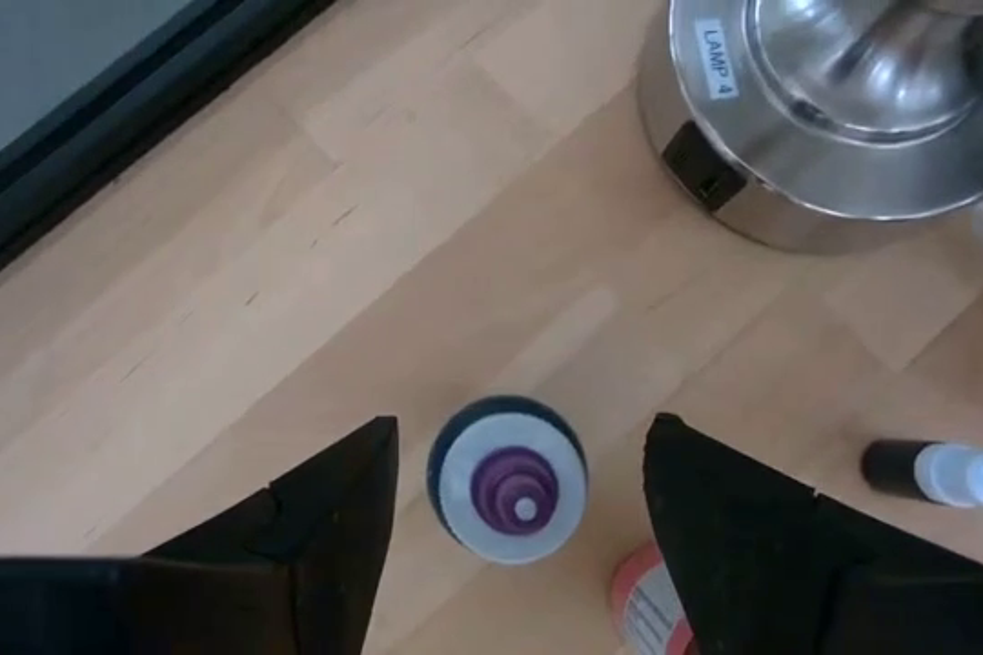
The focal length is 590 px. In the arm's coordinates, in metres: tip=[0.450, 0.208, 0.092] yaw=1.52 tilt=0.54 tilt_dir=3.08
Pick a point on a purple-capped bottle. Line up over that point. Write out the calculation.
Purple-capped bottle: at (514, 495)
Spot straight below the gripper: (521, 436)
Error right in the image: about -0.002 m
Error up in the image: about -0.010 m
Image right, in the arm's axes = (cos(yaw), sin(yaw)) = (cos(1.52), sin(1.52)) = (0.051, 0.999)
Image up, in the arm's axes = (-sin(yaw), cos(yaw)) = (-0.999, 0.051)
Move = error right * image right + error up * image up = -0.002 * (0.051, 0.999) + (-0.010) * (-0.999, 0.051) = (0.010, -0.003) m
Goal = tip + move = (0.450, 0.208) + (0.010, -0.003) = (0.460, 0.205) m
Length of the move = sqrt(0.010^2 + (-0.003)^2) = 0.010 m
Lined up before the move (within 0.02 m)? 0.010 < 0.02, so yes
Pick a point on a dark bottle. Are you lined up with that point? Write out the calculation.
Dark bottle: at (947, 475)
Spot straight below the gripper: (521, 436)
Error right in the image: about 0.125 m
Error up in the image: about -0.011 m
Image right, in the arm's axes = (cos(yaw), sin(yaw)) = (cos(1.52), sin(1.52)) = (0.051, 0.999)
Image up, in the arm's axes = (-sin(yaw), cos(yaw)) = (-0.999, 0.051)
Move = error right * image right + error up * image up = 0.125 * (0.051, 0.999) + (-0.011) * (-0.999, 0.051) = (0.017, 0.124) m
Goal = tip + move = (0.450, 0.208) + (0.017, 0.124) = (0.467, 0.332) m
Length of the move = sqrt(0.017^2 + 0.124^2) = 0.125 m
Lined up (within 0.02 m)? 0.125 >= 0.02, so no
